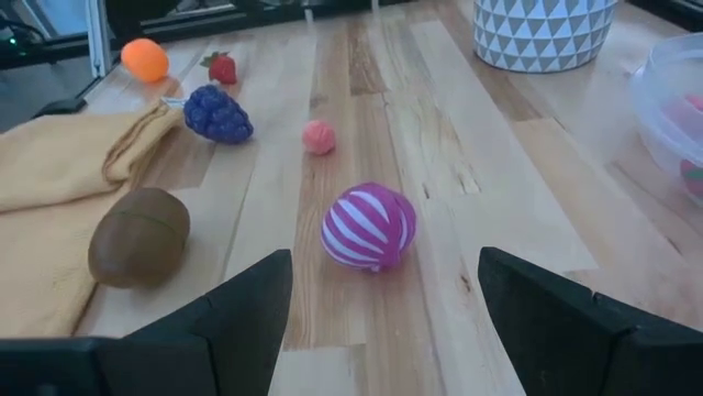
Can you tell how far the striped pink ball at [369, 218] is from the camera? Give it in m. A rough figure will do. 0.18 metres
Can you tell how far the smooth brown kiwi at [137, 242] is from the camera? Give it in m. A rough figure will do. 0.21 metres
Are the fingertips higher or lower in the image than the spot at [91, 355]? Higher
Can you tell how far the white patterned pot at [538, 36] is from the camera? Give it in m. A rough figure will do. 0.33 metres
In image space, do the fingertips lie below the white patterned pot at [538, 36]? Yes
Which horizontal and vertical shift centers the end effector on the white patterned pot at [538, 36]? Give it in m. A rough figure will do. Right 0.16 metres / up 0.08 metres
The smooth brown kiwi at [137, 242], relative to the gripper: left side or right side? Left
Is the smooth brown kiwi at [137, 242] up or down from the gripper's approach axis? Down
